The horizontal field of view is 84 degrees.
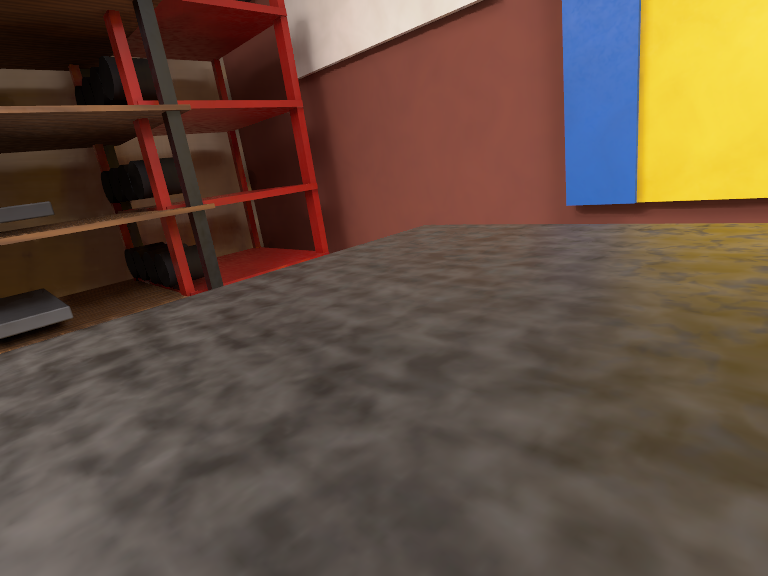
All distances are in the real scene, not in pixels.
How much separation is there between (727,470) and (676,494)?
0.034 meters

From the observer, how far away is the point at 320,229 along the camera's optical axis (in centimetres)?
372.7

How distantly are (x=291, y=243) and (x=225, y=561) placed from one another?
4.743 meters

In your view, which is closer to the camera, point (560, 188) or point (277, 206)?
point (560, 188)

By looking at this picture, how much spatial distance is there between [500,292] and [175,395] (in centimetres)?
36.4

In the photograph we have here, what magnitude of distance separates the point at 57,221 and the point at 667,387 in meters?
4.747

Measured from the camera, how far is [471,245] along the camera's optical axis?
2.635 ft

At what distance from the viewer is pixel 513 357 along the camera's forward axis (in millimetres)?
355

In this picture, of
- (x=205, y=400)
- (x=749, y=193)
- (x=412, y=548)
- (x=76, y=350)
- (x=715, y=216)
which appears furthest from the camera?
(x=715, y=216)

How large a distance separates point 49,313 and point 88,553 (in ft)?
9.421

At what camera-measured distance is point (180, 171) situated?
267.4 centimetres

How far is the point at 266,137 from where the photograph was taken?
4543 millimetres

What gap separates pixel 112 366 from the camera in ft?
1.518

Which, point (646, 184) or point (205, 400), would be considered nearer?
point (205, 400)

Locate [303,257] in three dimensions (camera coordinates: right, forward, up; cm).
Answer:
(-69.4, 370.6, 26.3)

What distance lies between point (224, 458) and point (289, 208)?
4.549 metres

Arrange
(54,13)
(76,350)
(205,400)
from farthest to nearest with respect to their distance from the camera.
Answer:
(54,13), (76,350), (205,400)

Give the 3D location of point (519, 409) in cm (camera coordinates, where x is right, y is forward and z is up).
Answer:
(9.0, 28.4, -8.0)

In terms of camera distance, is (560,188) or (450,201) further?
(450,201)

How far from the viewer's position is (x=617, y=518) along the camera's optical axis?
19.4 cm

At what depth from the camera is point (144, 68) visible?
2.845 m

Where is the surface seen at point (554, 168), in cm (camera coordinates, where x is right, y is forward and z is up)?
(100.5, 253.5, 70.4)

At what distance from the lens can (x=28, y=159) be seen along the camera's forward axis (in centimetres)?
364.6
